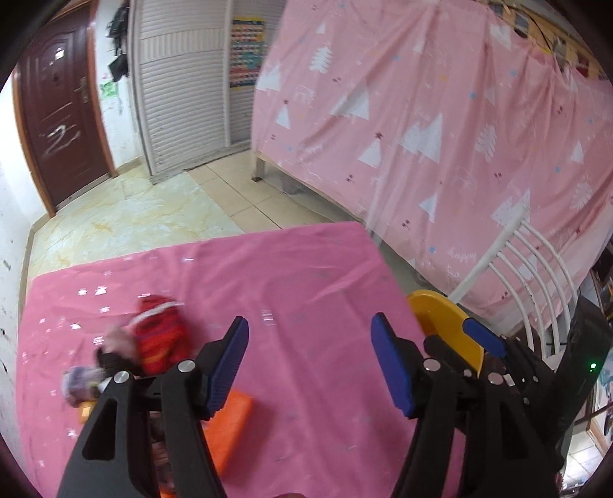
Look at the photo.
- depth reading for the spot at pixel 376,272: 11.5 inches.
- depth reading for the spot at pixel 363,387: 7.9 inches.
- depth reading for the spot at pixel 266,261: 11.1 inches.
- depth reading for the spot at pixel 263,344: 8.6 inches.
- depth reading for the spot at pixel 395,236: 41.6 inches.
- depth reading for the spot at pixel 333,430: 6.7 inches.
